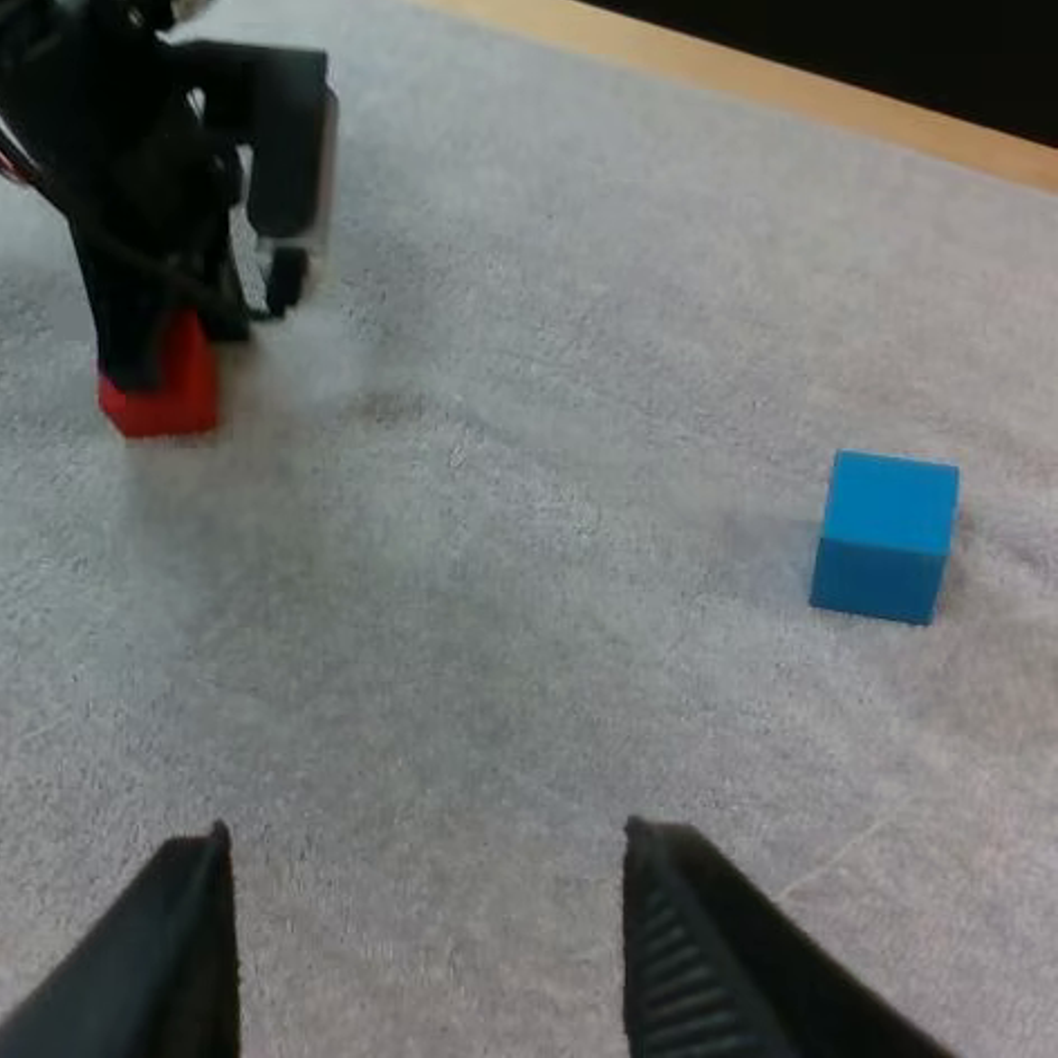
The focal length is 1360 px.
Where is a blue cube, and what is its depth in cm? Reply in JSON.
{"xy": [886, 541], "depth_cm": 44.2}
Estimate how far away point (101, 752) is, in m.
0.486
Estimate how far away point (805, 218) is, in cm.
59.9
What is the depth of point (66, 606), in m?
0.530
